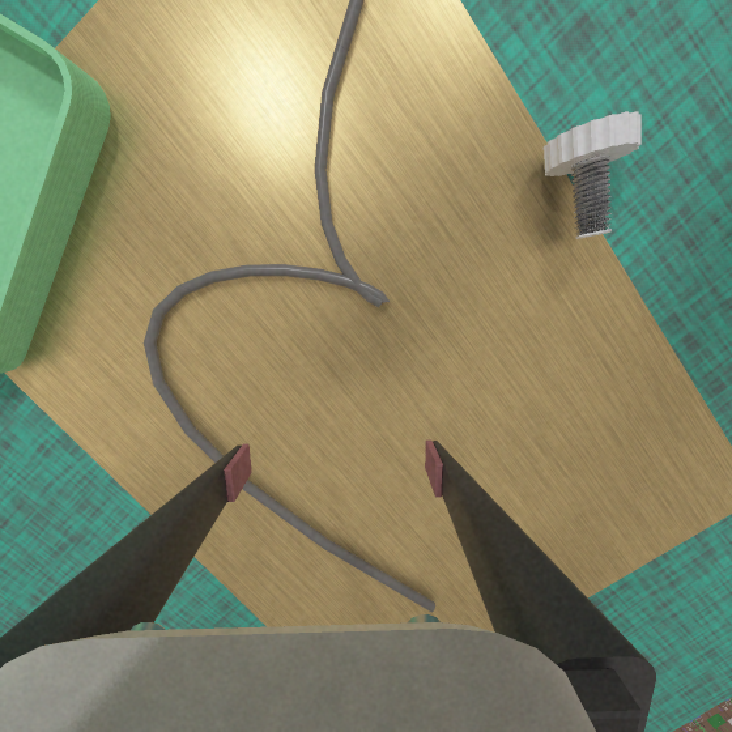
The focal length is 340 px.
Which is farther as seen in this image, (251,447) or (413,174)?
(251,447)

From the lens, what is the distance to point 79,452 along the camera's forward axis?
8.64 inches

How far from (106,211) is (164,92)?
0.226 feet

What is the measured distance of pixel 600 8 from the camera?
16.8 centimetres

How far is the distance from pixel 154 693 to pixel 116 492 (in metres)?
0.249

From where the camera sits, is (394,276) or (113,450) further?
(113,450)

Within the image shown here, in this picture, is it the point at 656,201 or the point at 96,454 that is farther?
the point at 96,454

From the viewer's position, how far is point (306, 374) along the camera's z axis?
20.7 centimetres

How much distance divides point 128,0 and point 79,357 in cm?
18.6

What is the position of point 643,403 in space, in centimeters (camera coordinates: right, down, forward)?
(17.0, 2.3, 21.0)

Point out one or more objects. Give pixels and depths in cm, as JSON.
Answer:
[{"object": "bolt", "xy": [591, 165], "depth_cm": 16.0}]

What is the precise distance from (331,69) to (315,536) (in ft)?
0.863

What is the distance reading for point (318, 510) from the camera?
0.227 meters

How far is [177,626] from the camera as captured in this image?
9.77 inches

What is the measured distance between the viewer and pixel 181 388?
0.209 m

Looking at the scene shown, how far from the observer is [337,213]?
0.188 metres

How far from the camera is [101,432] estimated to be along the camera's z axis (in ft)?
0.708

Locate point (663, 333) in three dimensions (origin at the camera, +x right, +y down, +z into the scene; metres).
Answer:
(0.174, -0.019, 0.201)
